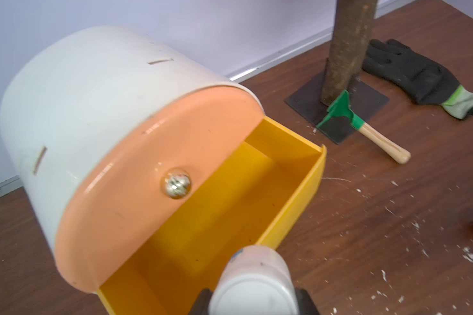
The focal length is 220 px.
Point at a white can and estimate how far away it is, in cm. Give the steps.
Position in the image: (252, 305)
Edge pixels: (212, 296), (295, 296)
Apparent size = 295 − 212 = 83 px
True size ≈ 2.9 cm
Depth = focal length × true size ÷ apparent size = 220 × 2.9 ÷ 83 = 7.7 cm
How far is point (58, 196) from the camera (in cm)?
13.7
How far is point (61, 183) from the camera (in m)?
0.137
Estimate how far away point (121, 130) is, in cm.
13.4
